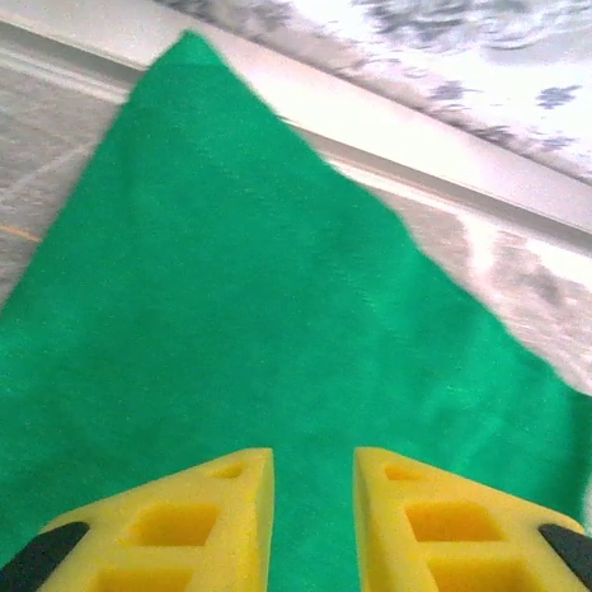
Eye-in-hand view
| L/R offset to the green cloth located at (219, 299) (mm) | left by 22 |
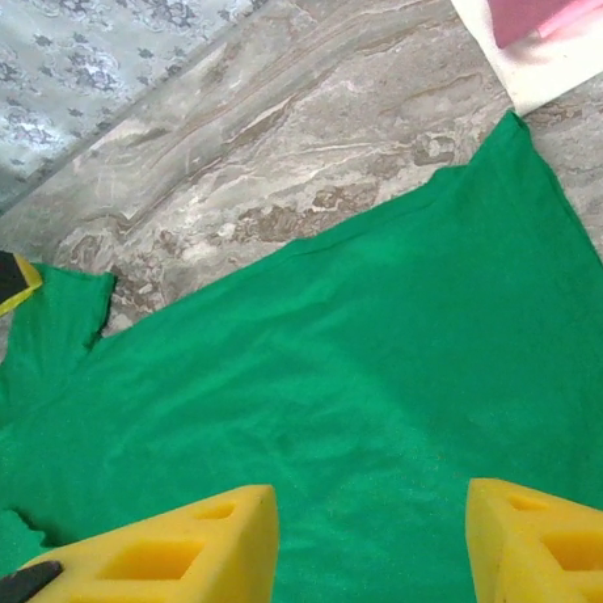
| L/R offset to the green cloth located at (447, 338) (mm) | right by 41 |
